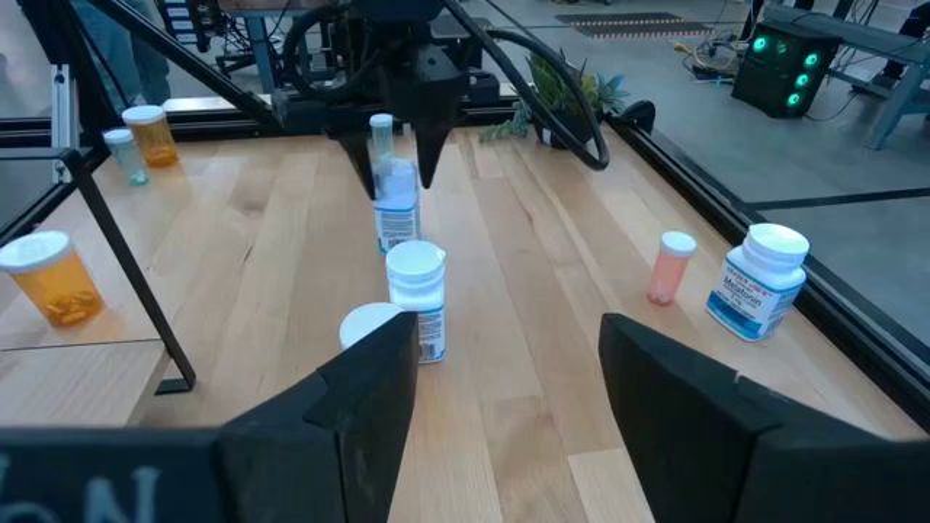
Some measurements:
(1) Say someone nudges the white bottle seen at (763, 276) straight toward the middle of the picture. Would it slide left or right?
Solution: left
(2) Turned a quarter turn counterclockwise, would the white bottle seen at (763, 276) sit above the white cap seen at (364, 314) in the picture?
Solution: yes
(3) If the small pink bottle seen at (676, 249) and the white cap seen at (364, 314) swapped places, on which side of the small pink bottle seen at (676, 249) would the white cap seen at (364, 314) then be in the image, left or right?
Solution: right
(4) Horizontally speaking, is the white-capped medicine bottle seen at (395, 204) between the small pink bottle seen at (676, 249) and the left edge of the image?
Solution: yes
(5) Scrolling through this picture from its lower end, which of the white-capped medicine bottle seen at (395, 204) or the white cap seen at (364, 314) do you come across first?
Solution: the white cap
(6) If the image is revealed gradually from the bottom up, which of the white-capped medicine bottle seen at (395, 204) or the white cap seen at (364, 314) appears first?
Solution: the white cap
